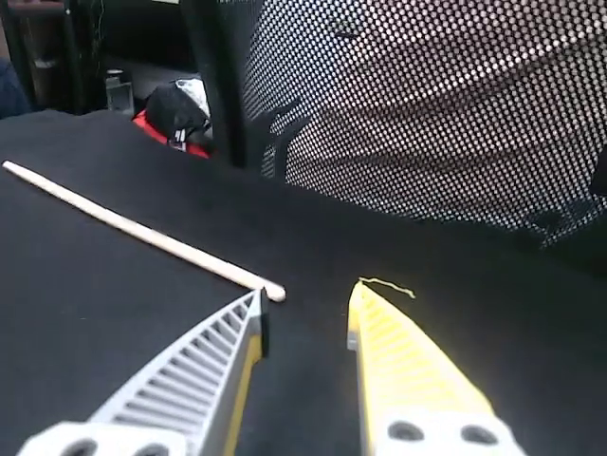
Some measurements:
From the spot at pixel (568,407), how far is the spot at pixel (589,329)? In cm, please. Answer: Approximately 4.4 cm
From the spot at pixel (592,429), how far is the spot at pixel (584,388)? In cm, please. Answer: Approximately 1.6 cm
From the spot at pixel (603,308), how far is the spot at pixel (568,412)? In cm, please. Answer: Approximately 6.5 cm
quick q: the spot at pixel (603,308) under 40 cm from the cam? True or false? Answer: True
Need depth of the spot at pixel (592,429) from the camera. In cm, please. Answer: Approximately 13.4 cm
